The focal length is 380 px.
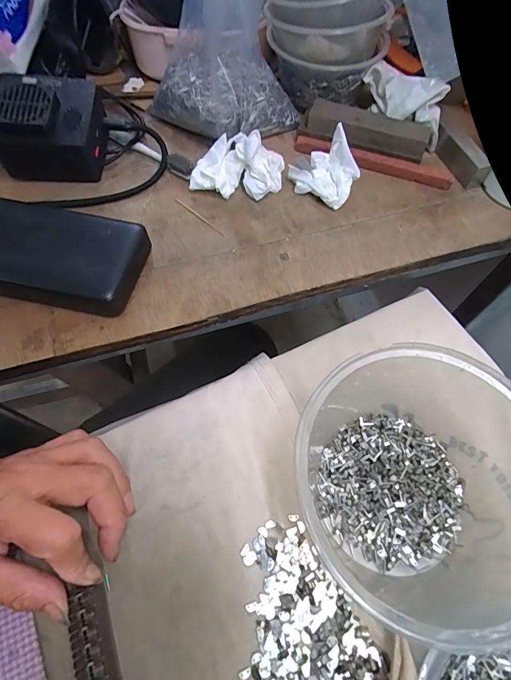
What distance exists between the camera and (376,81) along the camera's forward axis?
35.0 centimetres

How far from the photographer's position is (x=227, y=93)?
1.083ft

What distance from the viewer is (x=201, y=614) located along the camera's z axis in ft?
0.742

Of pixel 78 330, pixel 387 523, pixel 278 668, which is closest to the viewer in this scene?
pixel 278 668

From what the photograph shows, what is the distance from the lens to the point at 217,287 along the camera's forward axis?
0.962ft

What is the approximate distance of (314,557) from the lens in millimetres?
236

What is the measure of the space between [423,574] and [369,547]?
36 mm

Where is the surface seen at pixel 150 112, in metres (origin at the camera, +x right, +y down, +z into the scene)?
(-0.101, -0.224, 0.370)

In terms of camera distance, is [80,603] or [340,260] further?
[340,260]

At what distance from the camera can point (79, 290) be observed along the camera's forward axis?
26.8cm

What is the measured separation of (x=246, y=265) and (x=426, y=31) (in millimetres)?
255

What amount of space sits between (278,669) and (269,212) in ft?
1.012

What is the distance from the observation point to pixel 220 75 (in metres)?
0.330

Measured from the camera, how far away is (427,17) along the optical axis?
12.04 inches

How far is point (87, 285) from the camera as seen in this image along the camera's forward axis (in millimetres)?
270

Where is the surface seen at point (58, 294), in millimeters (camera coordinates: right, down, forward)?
(-136, -33, 273)

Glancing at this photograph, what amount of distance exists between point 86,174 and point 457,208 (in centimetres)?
33.2

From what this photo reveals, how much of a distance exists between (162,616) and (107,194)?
31.2 cm

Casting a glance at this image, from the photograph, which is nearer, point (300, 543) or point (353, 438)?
point (300, 543)

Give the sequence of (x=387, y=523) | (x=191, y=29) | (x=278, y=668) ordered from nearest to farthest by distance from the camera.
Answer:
(x=278, y=668) < (x=387, y=523) < (x=191, y=29)

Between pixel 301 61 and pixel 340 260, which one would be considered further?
pixel 301 61

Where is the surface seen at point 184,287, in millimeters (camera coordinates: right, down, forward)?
(-53, -41, 293)

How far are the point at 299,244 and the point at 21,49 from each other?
0.303m
